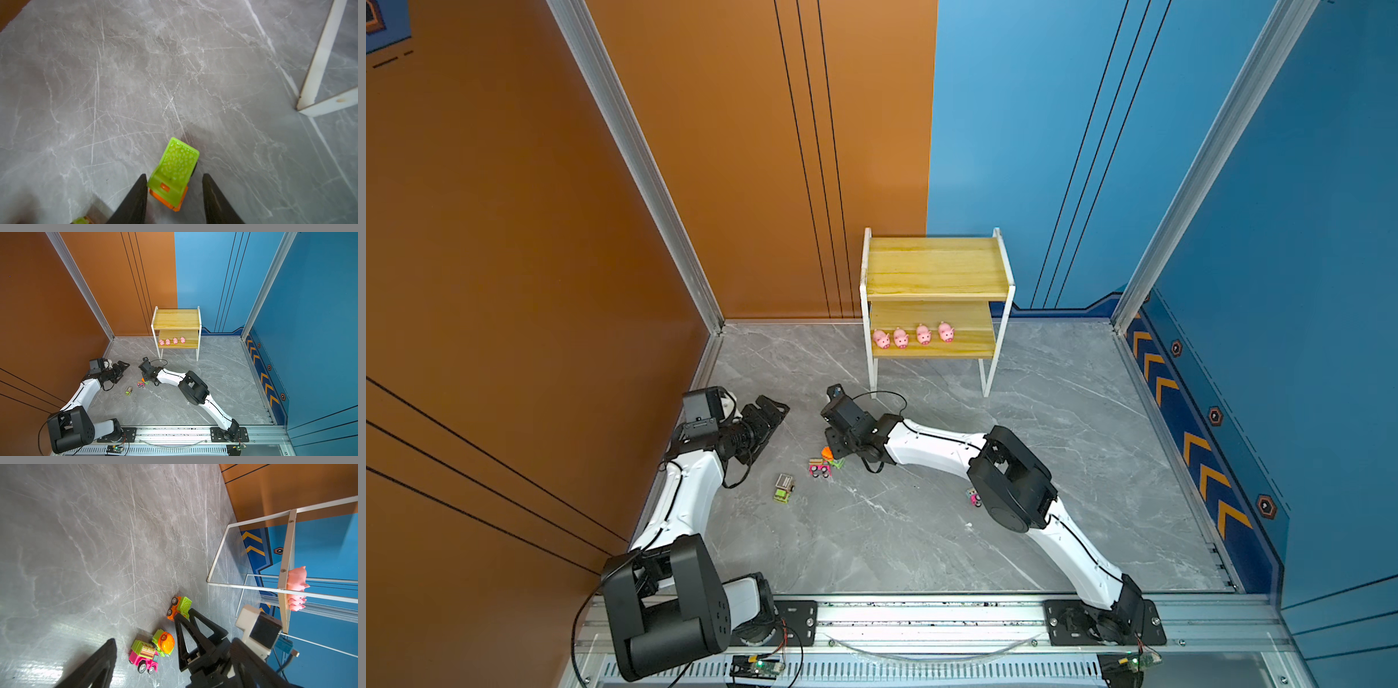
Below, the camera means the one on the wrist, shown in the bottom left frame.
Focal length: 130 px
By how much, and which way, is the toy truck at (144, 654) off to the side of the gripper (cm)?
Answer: left: 4.4 cm
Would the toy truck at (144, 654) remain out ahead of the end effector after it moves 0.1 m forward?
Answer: no
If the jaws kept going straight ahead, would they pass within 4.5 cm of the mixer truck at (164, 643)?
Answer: no
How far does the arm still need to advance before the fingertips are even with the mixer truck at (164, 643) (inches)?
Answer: about 2.9 in
